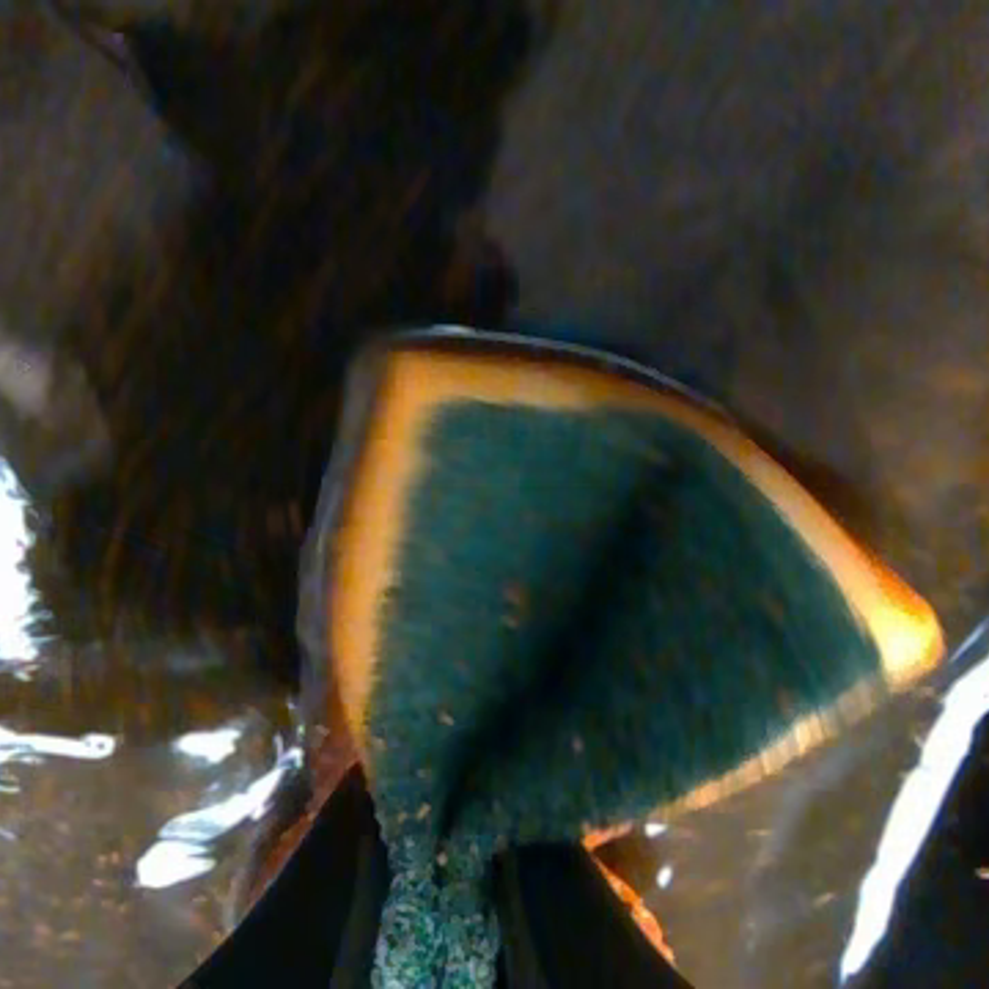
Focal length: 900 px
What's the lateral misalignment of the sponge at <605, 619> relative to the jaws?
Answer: Best guess: 0.6 in to the right.
